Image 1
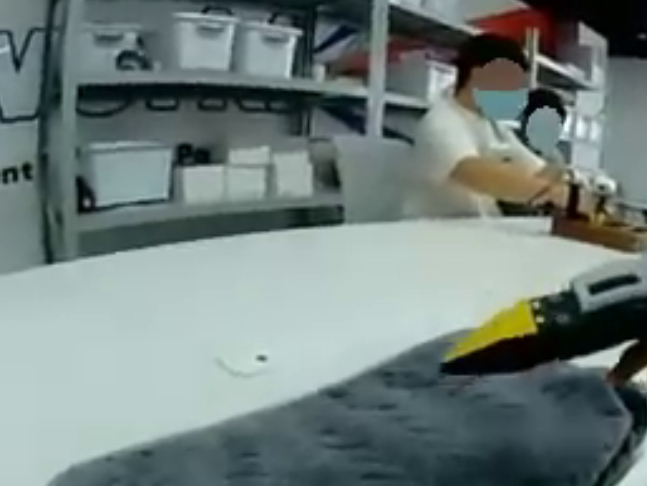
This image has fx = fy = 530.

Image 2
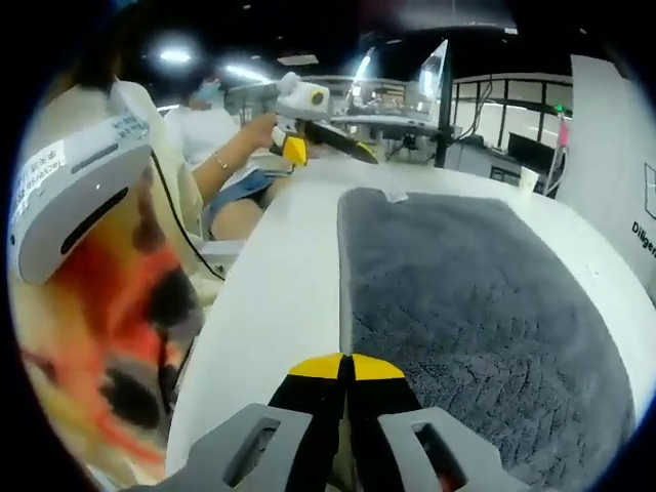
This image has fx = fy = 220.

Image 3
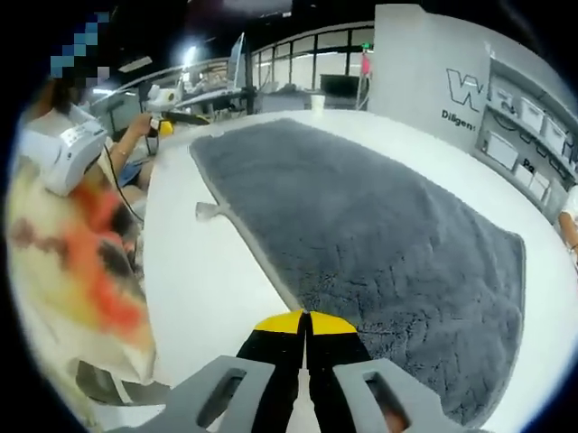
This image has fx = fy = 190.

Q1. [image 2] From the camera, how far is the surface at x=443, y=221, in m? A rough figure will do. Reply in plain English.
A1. Looking through the camera, the surface at x=443, y=221 is about 0.3 metres away.

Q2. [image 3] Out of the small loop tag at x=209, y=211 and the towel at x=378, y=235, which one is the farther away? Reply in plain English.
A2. Between the small loop tag at x=209, y=211 and the towel at x=378, y=235, the object deeper in the scene is the small loop tag.

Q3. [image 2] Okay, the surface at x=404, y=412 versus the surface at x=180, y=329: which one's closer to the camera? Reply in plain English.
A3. Weighing the surface at x=404, y=412 against the surface at x=180, y=329 for camera distance, the nearer is the surface at x=404, y=412.

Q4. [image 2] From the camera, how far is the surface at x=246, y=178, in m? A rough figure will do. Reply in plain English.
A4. The image puts the surface at x=246, y=178 at a depth of 0.8 metres.

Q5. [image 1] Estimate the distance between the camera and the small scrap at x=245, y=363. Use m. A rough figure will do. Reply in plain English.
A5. The small scrap at x=245, y=363 appears at a camera distance of 0.4 metres.

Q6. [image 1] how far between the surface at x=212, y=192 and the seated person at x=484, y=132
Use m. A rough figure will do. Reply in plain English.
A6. From the surface at x=212, y=192 to the seated person at x=484, y=132 it is 1.3 metres.

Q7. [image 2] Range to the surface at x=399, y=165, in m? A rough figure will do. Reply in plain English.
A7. Along the camera's viewing axis, the surface at x=399, y=165 is 0.5 metres out.

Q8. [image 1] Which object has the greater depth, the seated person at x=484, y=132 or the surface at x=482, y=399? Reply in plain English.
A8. Depth comparison of the seated person at x=484, y=132 and the surface at x=482, y=399: the farther is the seated person at x=484, y=132.

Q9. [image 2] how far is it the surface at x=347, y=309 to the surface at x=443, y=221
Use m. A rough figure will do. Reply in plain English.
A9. The direct distance between the surface at x=347, y=309 and the surface at x=443, y=221 works out to 0.2 metres.

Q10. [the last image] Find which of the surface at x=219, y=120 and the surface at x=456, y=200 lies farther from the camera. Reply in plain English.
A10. Given the surface at x=219, y=120 and the surface at x=456, y=200, the farther one from the lens is the surface at x=219, y=120.

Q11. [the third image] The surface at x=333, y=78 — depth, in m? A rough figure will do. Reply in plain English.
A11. From the lens, the surface at x=333, y=78 is about 2.8 metres away.

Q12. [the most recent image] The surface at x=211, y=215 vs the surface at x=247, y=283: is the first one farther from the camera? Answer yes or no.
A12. Yes.

